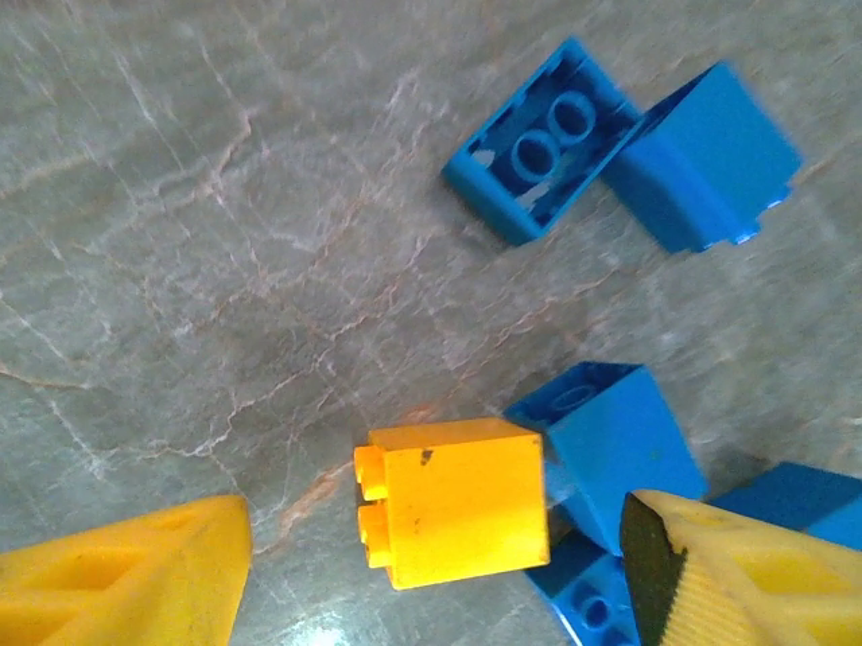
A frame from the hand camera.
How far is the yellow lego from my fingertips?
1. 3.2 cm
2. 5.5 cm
1. 3.2 cm
